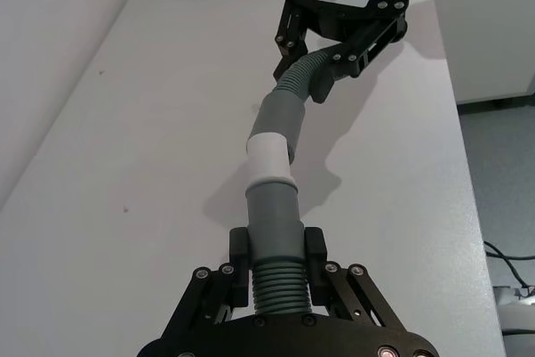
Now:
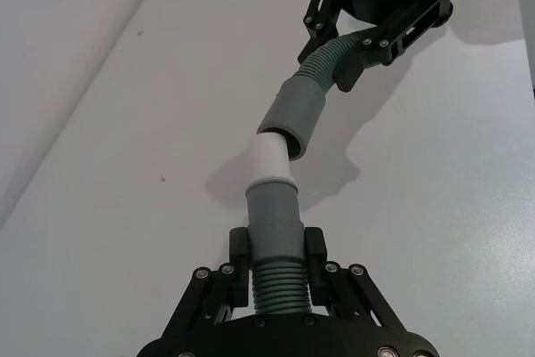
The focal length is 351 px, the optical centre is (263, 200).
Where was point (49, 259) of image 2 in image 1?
[12, 296]
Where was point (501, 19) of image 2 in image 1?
[427, 45]
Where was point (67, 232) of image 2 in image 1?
[30, 268]
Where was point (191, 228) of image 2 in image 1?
[152, 254]
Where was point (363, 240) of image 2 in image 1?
hidden
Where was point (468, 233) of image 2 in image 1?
[408, 238]
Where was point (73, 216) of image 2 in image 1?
[36, 252]
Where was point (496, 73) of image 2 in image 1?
[425, 92]
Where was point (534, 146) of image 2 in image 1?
[460, 155]
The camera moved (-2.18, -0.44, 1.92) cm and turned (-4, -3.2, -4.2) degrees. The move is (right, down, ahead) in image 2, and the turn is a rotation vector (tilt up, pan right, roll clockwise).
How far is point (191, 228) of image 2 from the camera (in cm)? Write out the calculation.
In image 1: (152, 254)
Lens distortion: small
Without the rotation = (152, 254) rotated by (4, 3.2, 4.2) degrees = (171, 221)
Shift in x = 171 - 191 = -20 px
Pixels from centre = 171 - 263 = -92 px
Depth = (focal length × move right - pixels from centre × move ahead) / shift = (351 × (-2.18) - (-92) × 1.92) / (-20) = (-765.18 - (-176.64)) / (-20) = -588.54 / (-20) = 29.4 cm
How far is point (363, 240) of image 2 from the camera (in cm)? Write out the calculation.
In image 1: hidden, so can't triangulate
Estimated depth ≈ 26.6 cm
